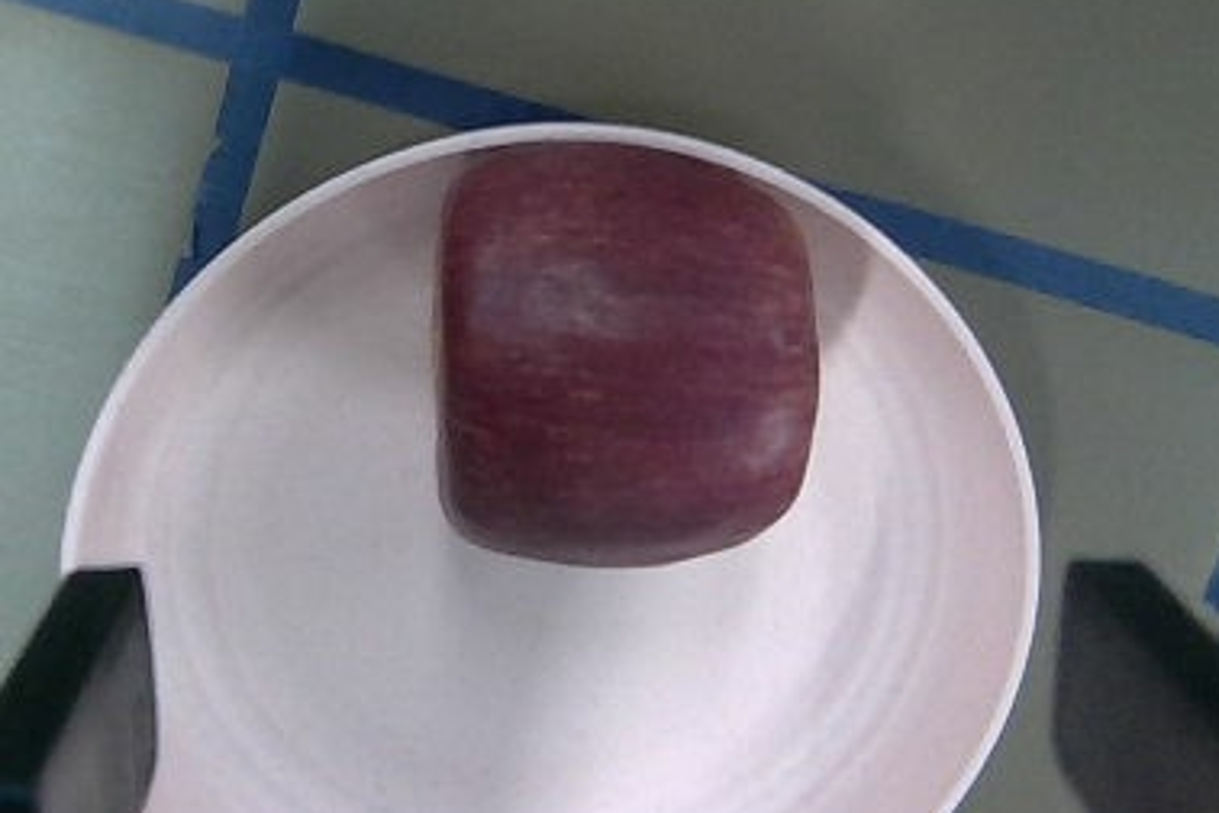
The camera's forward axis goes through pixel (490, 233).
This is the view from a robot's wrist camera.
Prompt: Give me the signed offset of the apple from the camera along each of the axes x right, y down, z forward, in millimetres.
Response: 22, 10, 239

